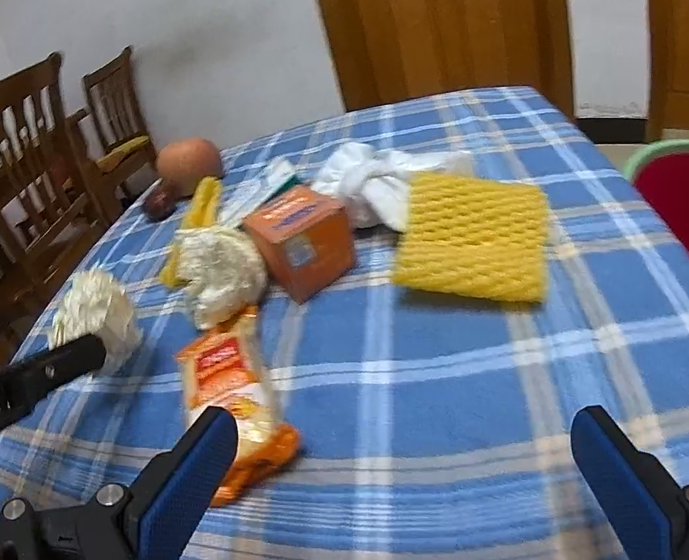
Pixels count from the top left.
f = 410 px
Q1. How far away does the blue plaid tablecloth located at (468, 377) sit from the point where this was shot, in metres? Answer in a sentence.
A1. The camera is separated from the blue plaid tablecloth located at (468, 377) by 0.160 m.

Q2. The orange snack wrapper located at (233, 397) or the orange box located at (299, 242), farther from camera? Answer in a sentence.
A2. Of the orange snack wrapper located at (233, 397) and the orange box located at (299, 242), the one farther from the camera is the orange box.

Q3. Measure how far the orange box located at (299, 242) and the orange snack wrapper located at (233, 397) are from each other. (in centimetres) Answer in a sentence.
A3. The orange box located at (299, 242) and the orange snack wrapper located at (233, 397) are 8.7 cm apart.

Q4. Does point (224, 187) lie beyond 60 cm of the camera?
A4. no

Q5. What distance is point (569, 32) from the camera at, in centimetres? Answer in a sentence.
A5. The distance from the camera to point (569, 32) is 119.2 cm.

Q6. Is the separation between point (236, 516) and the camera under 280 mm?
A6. yes

